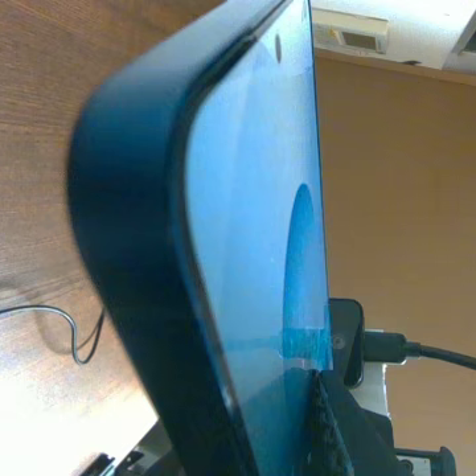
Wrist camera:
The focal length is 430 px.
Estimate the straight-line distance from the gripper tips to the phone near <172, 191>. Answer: Roughly 0.068m.
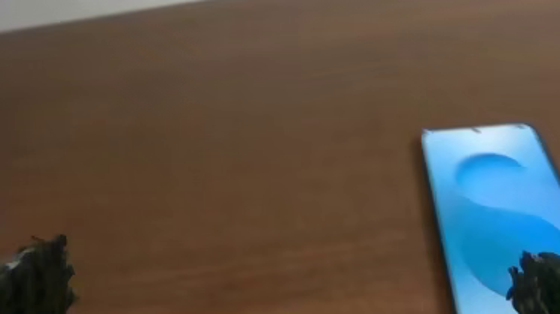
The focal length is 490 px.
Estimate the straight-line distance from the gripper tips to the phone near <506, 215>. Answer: Roughly 0.216m.
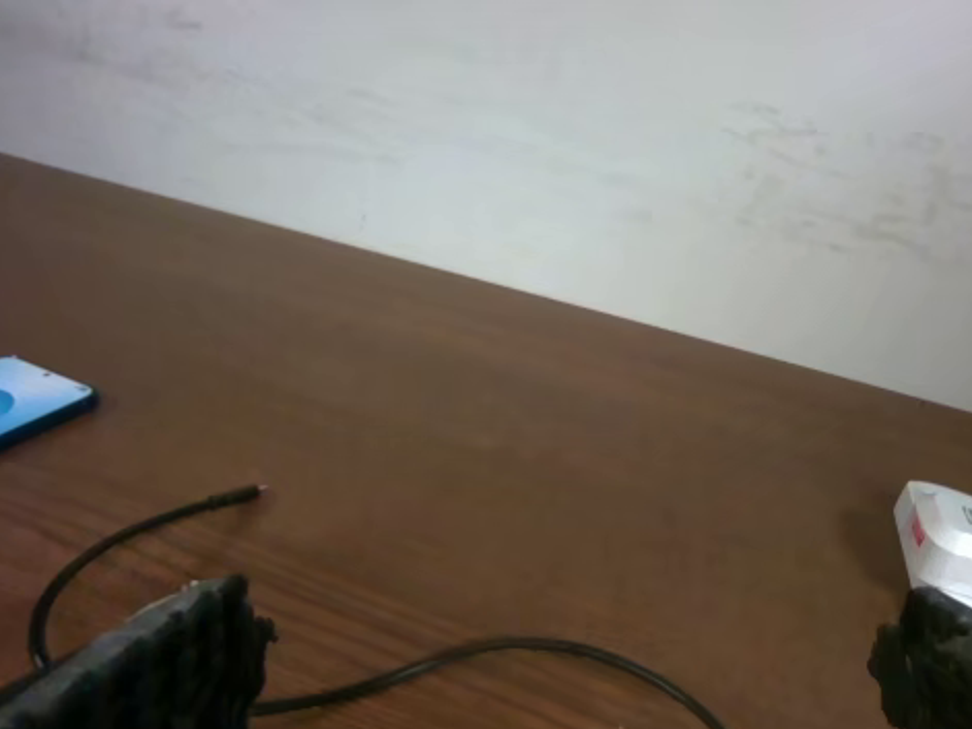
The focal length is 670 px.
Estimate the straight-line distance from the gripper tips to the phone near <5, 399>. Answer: Roughly 0.423m.
